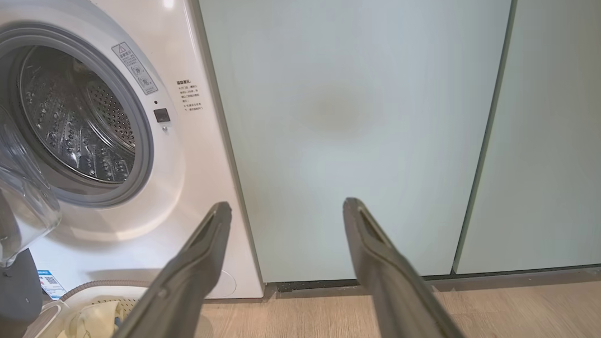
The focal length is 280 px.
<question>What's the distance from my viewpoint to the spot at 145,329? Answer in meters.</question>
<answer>About 0.058 meters</answer>
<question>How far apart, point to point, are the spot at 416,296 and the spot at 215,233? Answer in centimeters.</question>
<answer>About 6.2 centimeters</answer>
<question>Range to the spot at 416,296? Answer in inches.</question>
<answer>About 2.6 inches</answer>
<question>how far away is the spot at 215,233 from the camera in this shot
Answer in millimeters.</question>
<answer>About 90 millimeters</answer>
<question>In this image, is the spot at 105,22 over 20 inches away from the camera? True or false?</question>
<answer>False</answer>
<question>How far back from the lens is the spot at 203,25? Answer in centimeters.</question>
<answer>About 37.5 centimeters</answer>
